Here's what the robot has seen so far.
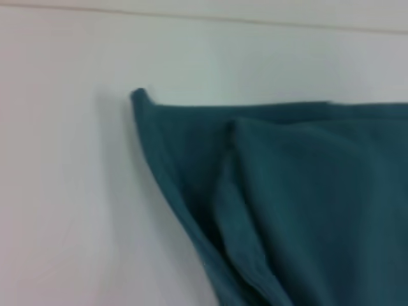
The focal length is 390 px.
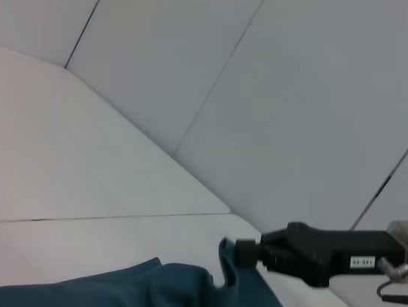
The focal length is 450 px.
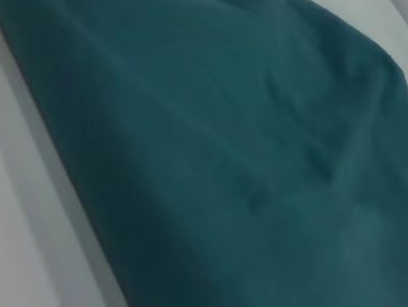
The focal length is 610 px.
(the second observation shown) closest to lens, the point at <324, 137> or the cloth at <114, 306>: The cloth at <114, 306>.
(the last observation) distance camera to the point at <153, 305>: 0.206 meters.
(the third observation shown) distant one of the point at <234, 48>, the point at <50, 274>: The point at <234, 48>.
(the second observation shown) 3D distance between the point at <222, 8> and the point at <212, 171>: 0.337 meters.
